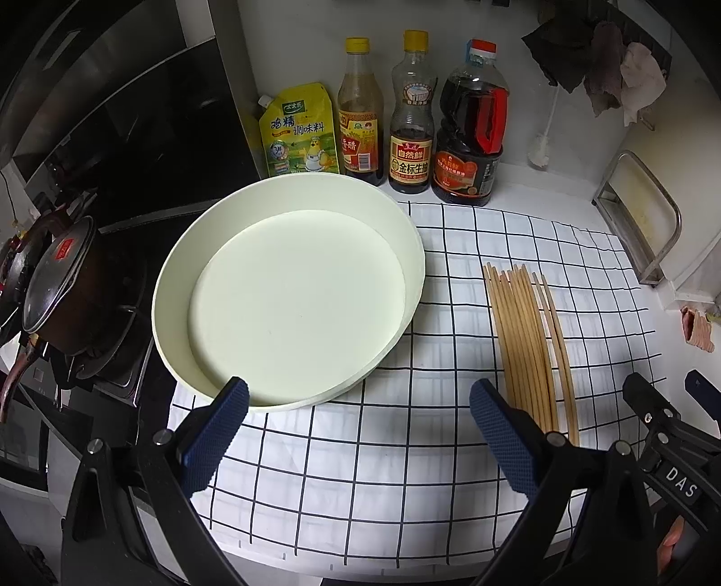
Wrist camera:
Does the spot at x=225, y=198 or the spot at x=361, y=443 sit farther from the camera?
spot at x=225, y=198

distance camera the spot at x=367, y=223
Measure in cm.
34.1

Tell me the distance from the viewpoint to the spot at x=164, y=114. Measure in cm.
27.4

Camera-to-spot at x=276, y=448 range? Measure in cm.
23.3

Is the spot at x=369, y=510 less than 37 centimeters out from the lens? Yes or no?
yes

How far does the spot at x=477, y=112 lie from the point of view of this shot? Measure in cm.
26.3

